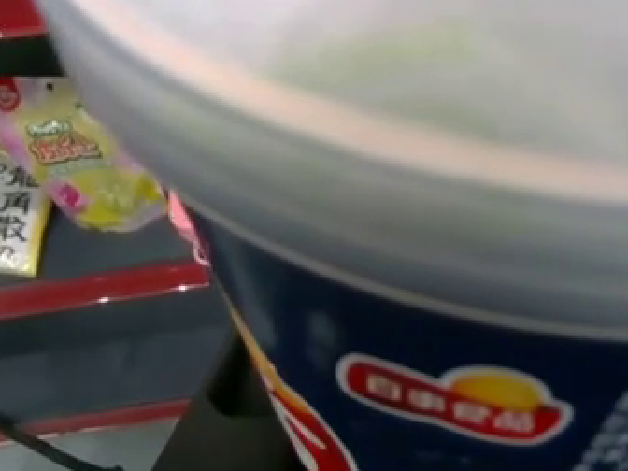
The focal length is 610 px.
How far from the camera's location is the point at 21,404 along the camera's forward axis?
1.116m

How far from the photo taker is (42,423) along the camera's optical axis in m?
1.107

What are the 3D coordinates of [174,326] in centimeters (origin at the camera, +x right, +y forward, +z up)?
(-25.0, 113.8, -16.7)

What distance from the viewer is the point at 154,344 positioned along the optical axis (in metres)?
1.129

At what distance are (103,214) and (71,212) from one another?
0.037 m

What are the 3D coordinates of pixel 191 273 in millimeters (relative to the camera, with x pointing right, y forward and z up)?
(-150, 778, -49)

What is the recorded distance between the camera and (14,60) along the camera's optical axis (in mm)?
842

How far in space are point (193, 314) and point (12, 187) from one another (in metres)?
0.421

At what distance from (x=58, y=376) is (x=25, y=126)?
59.4cm

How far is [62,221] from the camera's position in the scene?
80.4 centimetres

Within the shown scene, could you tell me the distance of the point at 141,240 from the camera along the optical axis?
0.783m

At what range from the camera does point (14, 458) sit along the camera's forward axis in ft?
3.791

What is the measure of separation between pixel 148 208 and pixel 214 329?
15.82 inches

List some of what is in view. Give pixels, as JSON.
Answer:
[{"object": "held blue can", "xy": [499, 395]}]

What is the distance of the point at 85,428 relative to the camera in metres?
1.155
